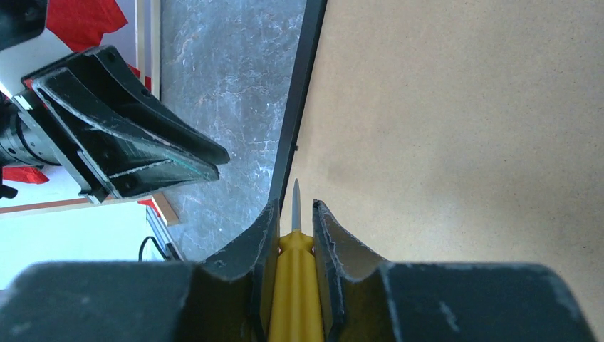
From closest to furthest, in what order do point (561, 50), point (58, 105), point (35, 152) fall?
point (561, 50) < point (58, 105) < point (35, 152)

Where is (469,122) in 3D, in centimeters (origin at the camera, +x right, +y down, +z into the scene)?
(8.7, -2.5, 15.7)

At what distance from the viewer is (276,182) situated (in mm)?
327

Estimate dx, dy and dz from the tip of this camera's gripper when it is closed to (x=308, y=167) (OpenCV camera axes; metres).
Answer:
(0.008, -0.020, 0.110)

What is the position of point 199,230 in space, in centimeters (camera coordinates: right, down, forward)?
(-17.9, 10.3, 54.3)

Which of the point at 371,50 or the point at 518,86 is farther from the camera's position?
the point at 371,50

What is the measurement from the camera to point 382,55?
0.635ft

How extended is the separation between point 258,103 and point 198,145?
12.3 cm

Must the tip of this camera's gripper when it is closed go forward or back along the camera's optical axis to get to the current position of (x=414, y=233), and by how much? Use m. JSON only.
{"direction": "forward", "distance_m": 0.040}

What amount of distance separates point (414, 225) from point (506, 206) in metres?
0.053

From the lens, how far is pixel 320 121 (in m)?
0.242

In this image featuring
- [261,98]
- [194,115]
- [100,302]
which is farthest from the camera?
[194,115]

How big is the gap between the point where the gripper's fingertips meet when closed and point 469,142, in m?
0.095

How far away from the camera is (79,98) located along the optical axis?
196 mm

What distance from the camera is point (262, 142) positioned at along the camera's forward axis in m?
0.347

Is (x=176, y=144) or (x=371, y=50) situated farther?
(x=176, y=144)

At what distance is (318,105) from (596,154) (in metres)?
0.165

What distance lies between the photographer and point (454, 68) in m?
0.161

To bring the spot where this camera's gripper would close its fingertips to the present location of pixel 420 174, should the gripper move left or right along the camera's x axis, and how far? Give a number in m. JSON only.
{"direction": "right", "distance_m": 0.073}

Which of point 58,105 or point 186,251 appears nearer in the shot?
point 58,105

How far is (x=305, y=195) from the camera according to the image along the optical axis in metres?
0.267

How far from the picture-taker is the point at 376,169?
0.206 meters

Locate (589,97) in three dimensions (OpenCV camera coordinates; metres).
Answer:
(0.115, -0.030, 0.121)

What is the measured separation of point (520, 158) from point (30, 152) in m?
0.322

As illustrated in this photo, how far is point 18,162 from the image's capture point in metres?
0.247

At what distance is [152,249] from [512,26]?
0.851 metres

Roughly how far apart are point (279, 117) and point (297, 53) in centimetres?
6.9
